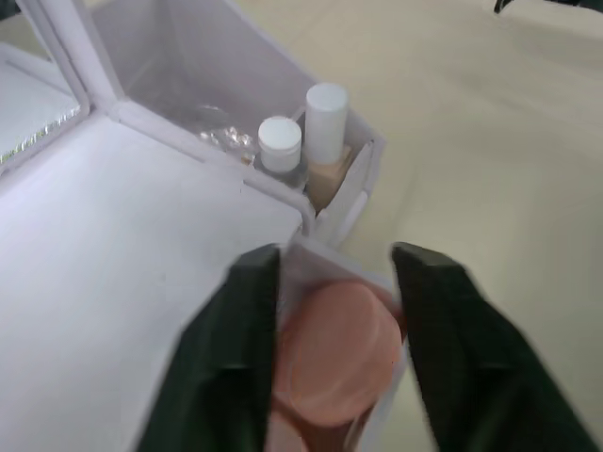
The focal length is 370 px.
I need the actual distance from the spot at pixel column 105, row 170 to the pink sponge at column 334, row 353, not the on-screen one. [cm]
It's about 13.4 cm.
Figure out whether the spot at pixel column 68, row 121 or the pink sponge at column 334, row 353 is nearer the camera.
The pink sponge at column 334, row 353 is nearer the lens.
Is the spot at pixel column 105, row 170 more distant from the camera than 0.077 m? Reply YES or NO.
YES
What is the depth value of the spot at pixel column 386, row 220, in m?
It's 0.312 m away.
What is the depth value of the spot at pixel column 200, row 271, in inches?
It's 5.9 in away.
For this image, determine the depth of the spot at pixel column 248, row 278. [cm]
7.5 cm from the camera.
